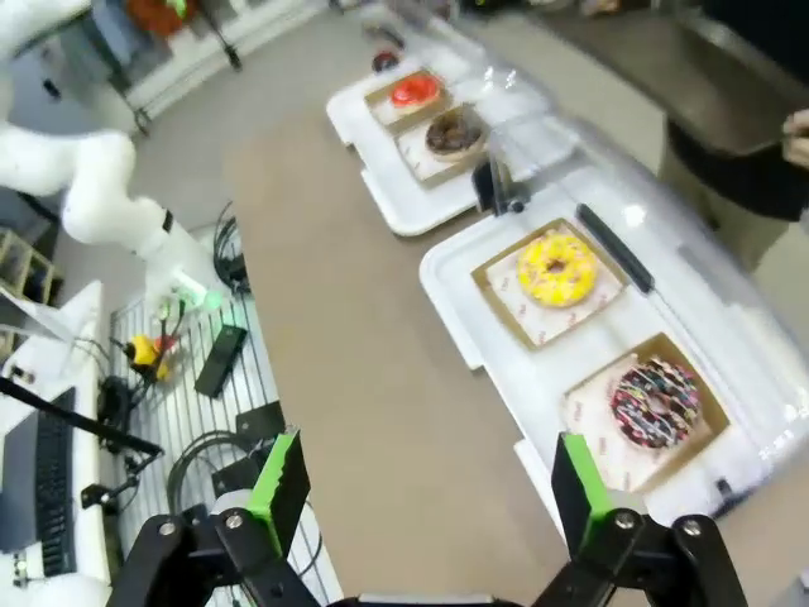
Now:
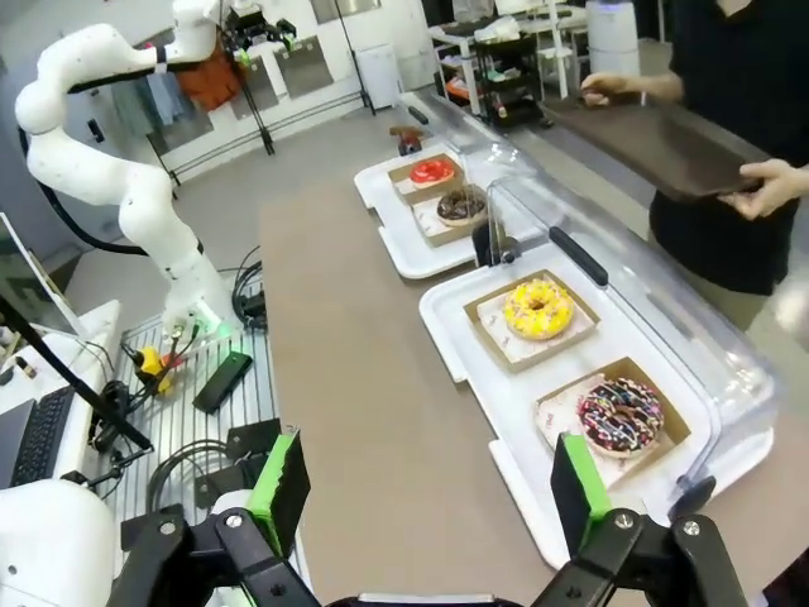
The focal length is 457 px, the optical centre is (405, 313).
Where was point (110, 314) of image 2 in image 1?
[94, 298]
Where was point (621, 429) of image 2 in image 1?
[657, 426]
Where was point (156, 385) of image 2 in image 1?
[153, 373]
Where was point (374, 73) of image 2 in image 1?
out of view
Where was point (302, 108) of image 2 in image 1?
[265, 18]
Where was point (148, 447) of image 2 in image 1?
[157, 452]
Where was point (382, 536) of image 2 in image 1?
[411, 550]
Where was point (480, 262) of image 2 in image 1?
[484, 207]
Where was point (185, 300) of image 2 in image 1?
[164, 276]
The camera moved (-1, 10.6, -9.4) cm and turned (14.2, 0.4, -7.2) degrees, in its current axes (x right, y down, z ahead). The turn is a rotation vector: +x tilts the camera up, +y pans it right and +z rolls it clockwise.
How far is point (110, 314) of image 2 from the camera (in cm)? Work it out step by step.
Match in image 1: (94, 298)
Lens distortion: too large to triangulate
Depth: about 110.1 cm
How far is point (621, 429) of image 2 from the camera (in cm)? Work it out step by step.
Match in image 1: (657, 426)
Lens distortion: too large to triangulate
Depth: about 43.1 cm
